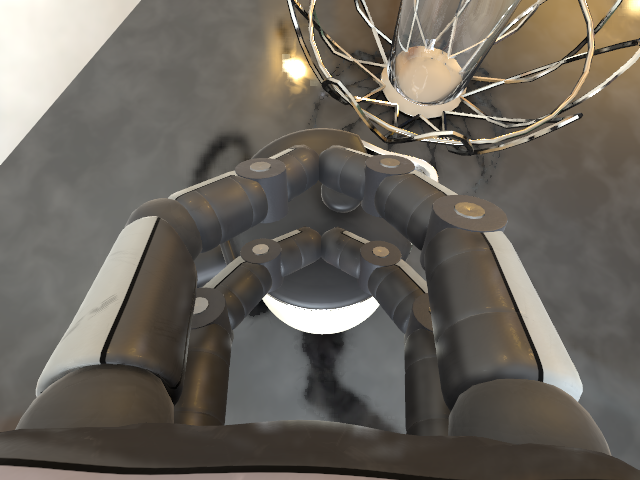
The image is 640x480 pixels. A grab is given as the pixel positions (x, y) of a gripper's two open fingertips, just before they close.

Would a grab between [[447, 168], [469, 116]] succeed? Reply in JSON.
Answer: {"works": false, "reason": "off_balance"}

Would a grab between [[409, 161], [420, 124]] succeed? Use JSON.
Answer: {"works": true}

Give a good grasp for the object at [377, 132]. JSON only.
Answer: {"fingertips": [[382, 151], [396, 123]]}

